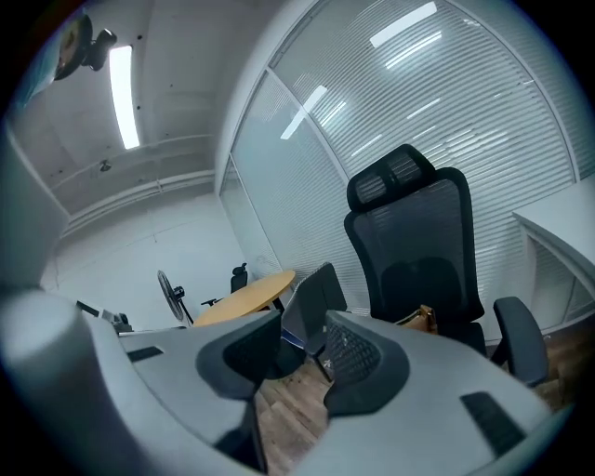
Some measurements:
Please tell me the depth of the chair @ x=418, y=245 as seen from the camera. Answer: Close to 0.426 meters.
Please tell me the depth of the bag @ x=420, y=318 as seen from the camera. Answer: Close to 0.288 meters.
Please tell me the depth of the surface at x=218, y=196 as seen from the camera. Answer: Close to 2.519 meters.
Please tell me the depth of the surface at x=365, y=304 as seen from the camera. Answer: Close to 0.905 meters.
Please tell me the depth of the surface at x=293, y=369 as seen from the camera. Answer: Close to 0.975 meters.
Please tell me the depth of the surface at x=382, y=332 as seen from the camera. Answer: Close to 0.064 meters.
